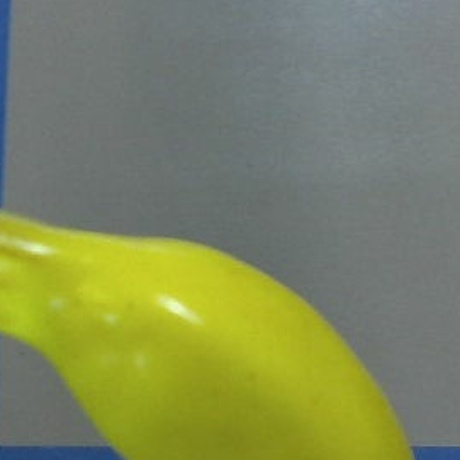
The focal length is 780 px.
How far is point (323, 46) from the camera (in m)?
0.475
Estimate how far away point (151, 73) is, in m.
0.486
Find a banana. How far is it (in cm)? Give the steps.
Pixel: (219, 384)
Edge pixels: (118, 452), (272, 280)
Size in pixels = √((272 − 118)² + (452 − 280)²) = 231 px
Physical size ≈ 3.5 cm
Distance from the camera = focal length × physical size / size in pixels = 780 × 3.5 / 231 = 11.8 cm
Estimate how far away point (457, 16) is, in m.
0.467
